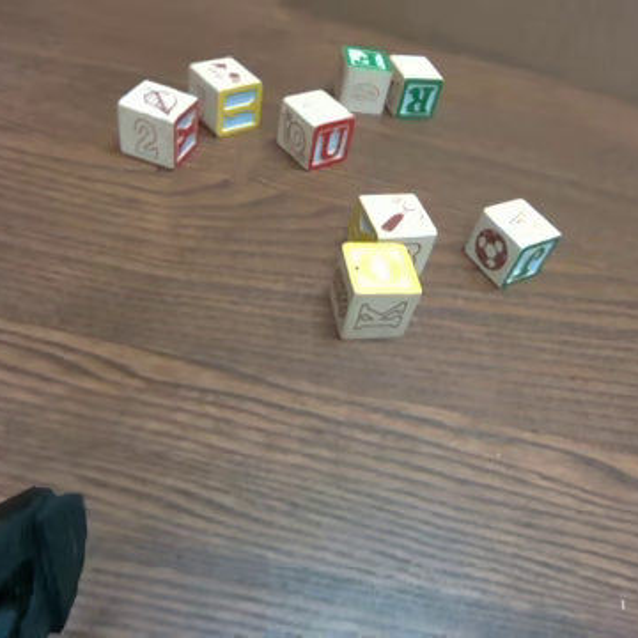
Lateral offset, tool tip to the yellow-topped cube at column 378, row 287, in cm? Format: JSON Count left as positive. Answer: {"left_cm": -1.2}
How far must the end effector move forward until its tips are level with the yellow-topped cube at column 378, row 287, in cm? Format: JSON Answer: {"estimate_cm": 14.6}
